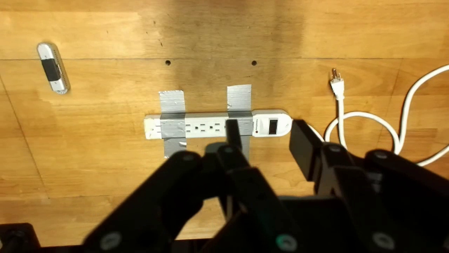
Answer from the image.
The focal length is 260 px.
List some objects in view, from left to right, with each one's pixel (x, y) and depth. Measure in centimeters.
- gray duct tape strip: [172, 146], 54.7 cm
- gray duct tape strip: [173, 101], 51.3 cm
- gray duct tape strip: [173, 125], 50.2 cm
- gray duct tape strip: [239, 97], 51.6 cm
- gray duct tape strip: [245, 119], 50.7 cm
- white power strip: [268, 123], 50.8 cm

